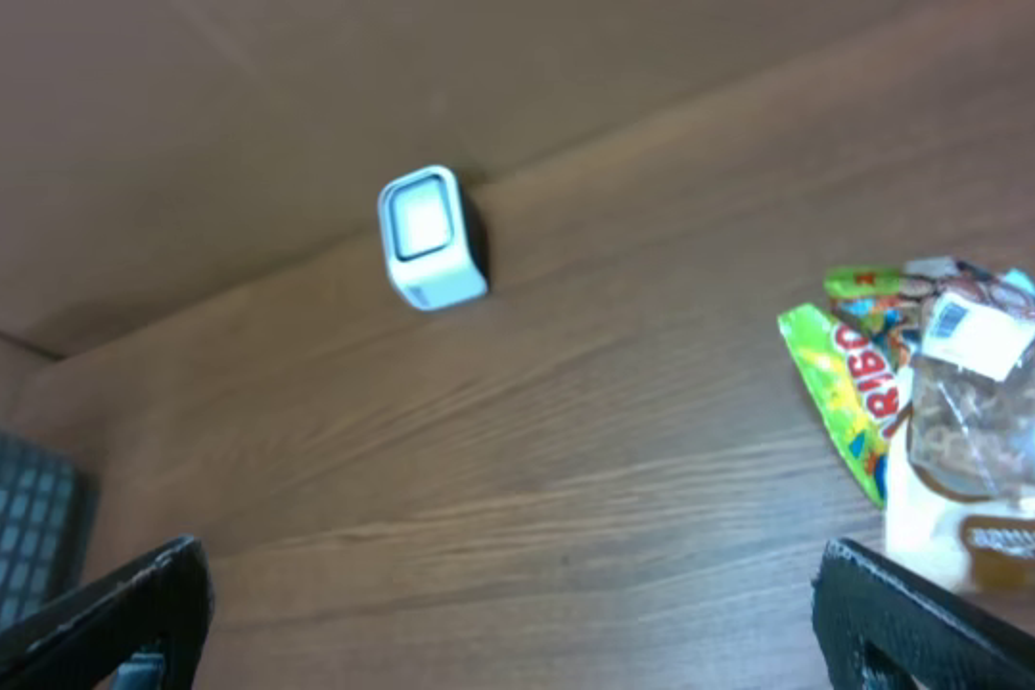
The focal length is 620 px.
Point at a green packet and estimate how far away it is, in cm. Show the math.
Pixel: (842, 363)
Edges: (823, 414), (896, 379)
Size in pixels = √((896 − 823)² + (414 − 379)²) = 81 px
Physical size ≈ 4.9 cm
Depth = focal length × physical size ÷ size in pixels = 620 × 4.9 ÷ 81 = 37.5 cm
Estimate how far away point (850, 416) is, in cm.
40.1
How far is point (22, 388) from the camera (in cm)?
103.3
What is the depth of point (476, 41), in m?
0.588
